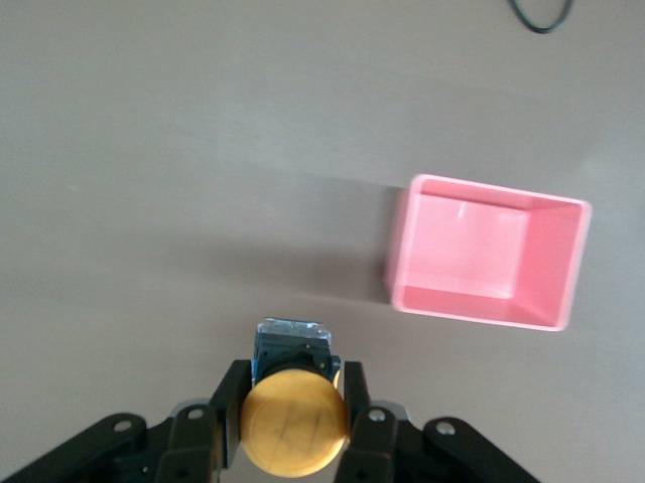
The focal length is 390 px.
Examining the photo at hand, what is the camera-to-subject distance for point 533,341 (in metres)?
0.392

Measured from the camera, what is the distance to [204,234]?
36.0cm

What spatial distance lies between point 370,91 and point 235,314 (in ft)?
0.797

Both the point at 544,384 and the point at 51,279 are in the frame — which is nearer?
the point at 51,279

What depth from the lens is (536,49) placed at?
361 mm

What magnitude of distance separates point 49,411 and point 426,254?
1.276ft

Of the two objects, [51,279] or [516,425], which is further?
[516,425]

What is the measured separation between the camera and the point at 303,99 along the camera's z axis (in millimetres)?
353

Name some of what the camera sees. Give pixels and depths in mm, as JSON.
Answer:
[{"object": "yellow button", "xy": [295, 423], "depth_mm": 133}]

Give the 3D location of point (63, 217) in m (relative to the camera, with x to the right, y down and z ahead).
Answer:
(-0.236, -0.023, 0.350)

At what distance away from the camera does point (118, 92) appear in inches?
13.46

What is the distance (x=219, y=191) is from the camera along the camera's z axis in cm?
35.6

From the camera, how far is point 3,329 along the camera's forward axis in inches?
14.02

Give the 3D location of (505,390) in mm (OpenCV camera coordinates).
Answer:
(184, 151, 396)

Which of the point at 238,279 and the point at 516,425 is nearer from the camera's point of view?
the point at 238,279

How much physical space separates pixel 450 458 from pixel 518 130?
0.351 m

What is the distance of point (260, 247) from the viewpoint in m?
0.364

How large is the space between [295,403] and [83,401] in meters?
0.337
